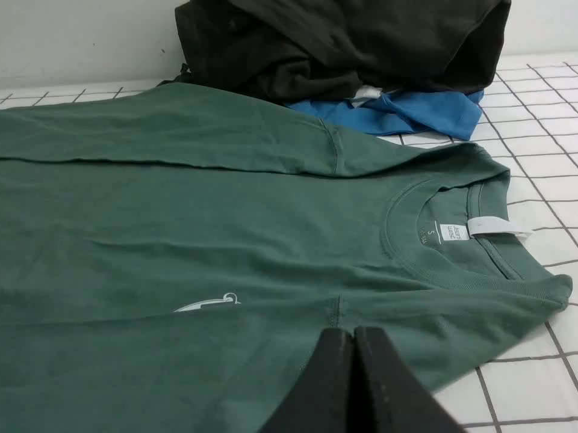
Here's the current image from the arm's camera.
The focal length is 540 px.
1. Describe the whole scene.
A dark green T-shirt is laid out sideways on a white surface marked with a grid of dark lines, with its neckline toward the right. Behind it are a crumpled dark garment and some bright blue fabric, in front of a pale wall. The dark tips of a gripper reach in from the bottom edge.
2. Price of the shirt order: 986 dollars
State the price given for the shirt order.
986 dollars
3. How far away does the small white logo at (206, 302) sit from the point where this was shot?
36.6 centimetres.
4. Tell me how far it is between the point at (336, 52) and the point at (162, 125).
19.8 centimetres.
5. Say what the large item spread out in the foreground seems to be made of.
It seems to be made of soft fabric, probably a cotton-like knit.
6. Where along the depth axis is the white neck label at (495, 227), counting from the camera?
40.8 centimetres.
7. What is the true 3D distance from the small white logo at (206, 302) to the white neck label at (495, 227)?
22.2 centimetres.
